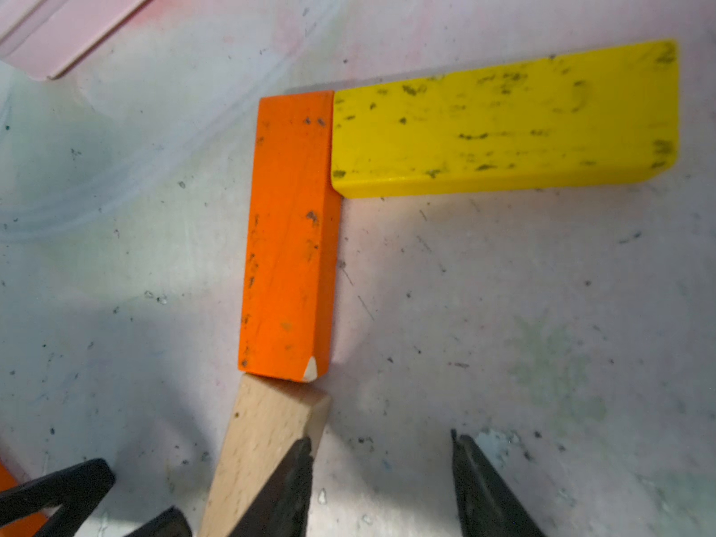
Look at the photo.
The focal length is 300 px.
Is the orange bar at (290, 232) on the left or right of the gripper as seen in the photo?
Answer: Left for the orange bar at (290, 232).
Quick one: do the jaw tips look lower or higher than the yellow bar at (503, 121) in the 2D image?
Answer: In the 2D image, the jaw tips appear lower than the yellow bar at (503, 121).
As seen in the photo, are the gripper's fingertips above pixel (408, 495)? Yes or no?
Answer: Yes.
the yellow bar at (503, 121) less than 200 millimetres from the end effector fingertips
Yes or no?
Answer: Yes
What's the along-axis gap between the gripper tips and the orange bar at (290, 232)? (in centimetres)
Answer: 3.1 centimetres from the fingertips.
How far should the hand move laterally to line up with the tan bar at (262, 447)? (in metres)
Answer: For the tan bar at (262, 447): 0.038 metres left.
